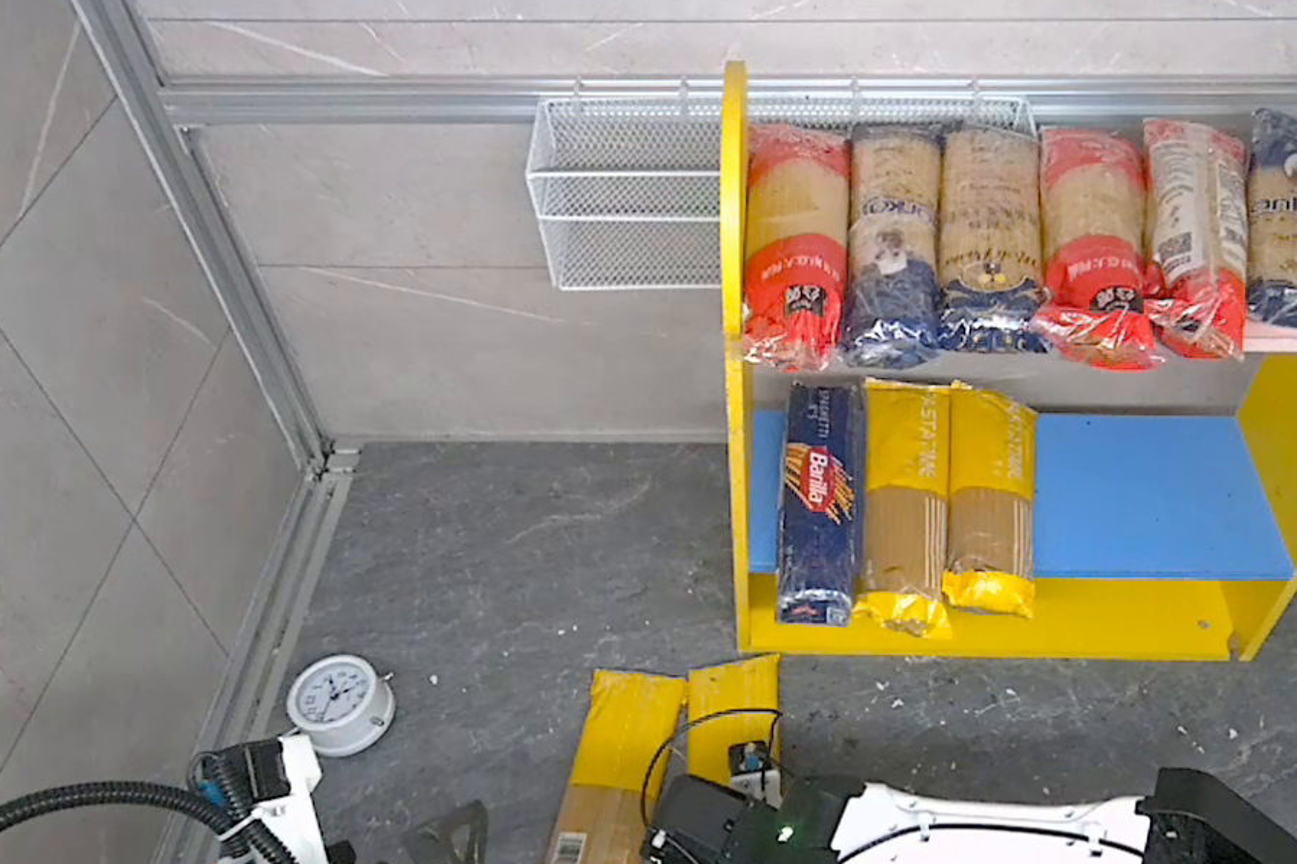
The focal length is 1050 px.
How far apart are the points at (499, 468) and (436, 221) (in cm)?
29.1
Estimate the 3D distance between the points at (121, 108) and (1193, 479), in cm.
102.0
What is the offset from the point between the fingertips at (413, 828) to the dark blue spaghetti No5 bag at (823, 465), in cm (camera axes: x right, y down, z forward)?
26.7, -24.2, 31.9
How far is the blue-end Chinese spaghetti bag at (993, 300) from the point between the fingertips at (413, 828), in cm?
50.2
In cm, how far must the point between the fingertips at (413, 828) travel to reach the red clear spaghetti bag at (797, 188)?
52.4
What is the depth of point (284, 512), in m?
1.241
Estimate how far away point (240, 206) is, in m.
1.038
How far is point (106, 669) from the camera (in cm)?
87.3
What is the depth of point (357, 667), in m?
0.987
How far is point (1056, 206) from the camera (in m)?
0.791
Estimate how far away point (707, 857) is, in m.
0.666
